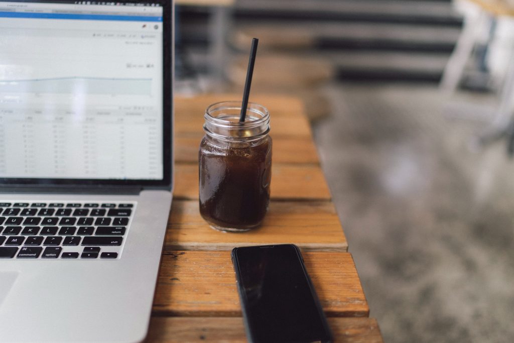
Query: Looking at the picture, what's the actual width of the glass mason jar?
1: 10.8 centimetres
2: 5.2 centimetres
3: 7.5 centimetres
4: 3.6 centimetres
Result: 3
Query: Which object, the glass mason jar or the jar rim, has the longer longest side?
1: the glass mason jar
2: the jar rim
Result: 1
Query: Can you estimate how wide the black drinking straw actually is (cm)?
Result: 0.5 centimetres
